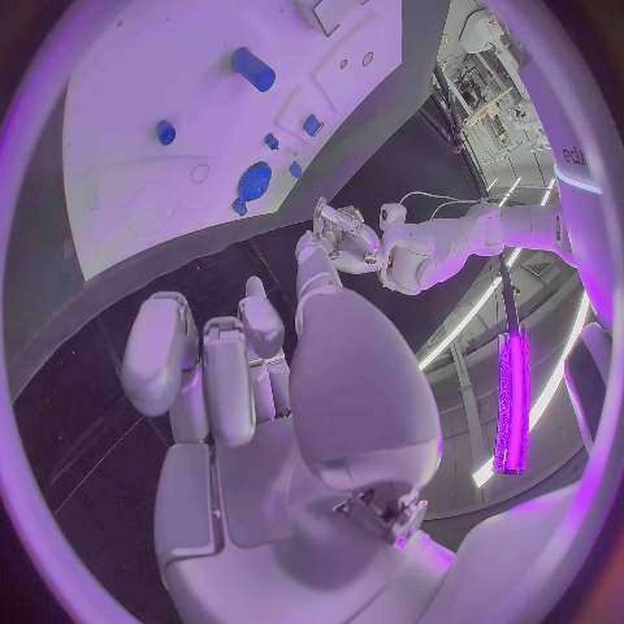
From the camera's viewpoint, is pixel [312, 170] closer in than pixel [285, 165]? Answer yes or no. No.
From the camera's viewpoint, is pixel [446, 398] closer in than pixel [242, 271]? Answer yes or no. No.
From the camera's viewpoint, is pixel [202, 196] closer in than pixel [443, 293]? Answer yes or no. Yes.
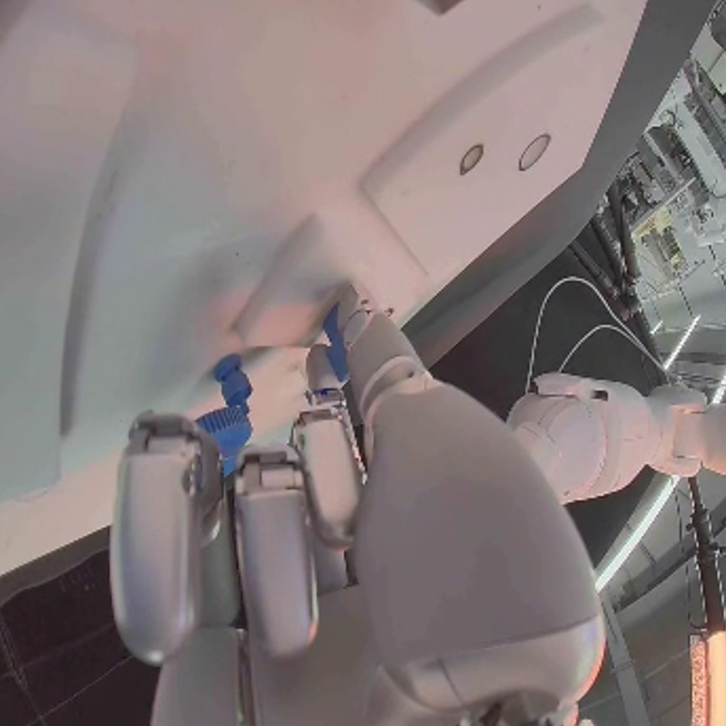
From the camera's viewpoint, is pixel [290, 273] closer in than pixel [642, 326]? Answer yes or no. Yes.
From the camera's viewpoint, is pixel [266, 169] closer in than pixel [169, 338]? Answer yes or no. Yes.
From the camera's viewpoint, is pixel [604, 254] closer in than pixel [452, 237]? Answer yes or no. No.
